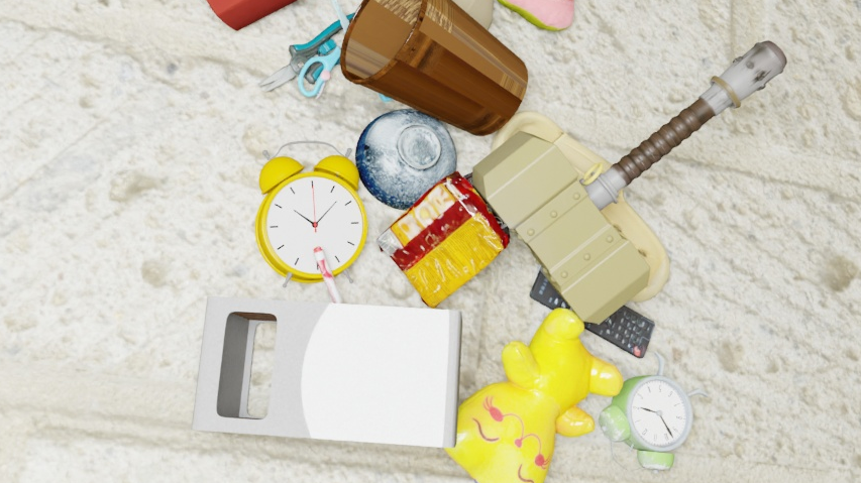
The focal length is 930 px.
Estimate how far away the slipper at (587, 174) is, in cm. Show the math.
Edge pixels: (513, 116), (669, 280)
Physical size parallel to the image plane ≈ 25.3 cm
Size in pixels = √((669 - 513)² + (280 - 116)²) = 226 px
Distance from the camera = focal length · physical size / size in pixels = 930 · 25.3 / 226 = 104.1 cm
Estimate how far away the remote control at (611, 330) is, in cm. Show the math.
Edge pixels: (535, 277), (650, 341)
Physical size parallel to the image plane ≈ 14.6 cm
Size in pixels = √((650 - 535)² + (341 - 277)²) = 132 px
Distance from the camera = focal length · physical size / size in pixels = 930 · 14.6 / 132 = 102.9 cm
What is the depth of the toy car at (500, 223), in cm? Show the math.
Edge pixels: (467, 174), (510, 237)
Physical size parallel to the image plane ≈ 8.3 cm
Size in pixels = √((510 - 467)² + (237 - 174)²) = 76 px
Distance from the camera = focal length · physical size / size in pixels = 930 · 8.3 / 76 = 101.6 cm
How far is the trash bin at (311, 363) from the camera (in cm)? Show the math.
Edge pixels: (198, 363), (458, 379)
Physical size parallel to the image plane ≈ 24.0 cm
Size in pixels = √((458 - 198)² + (379 - 363)²) = 260 px
Distance from the camera = focal length · physical size / size in pixels = 930 · 24.0 / 260 = 85.8 cm
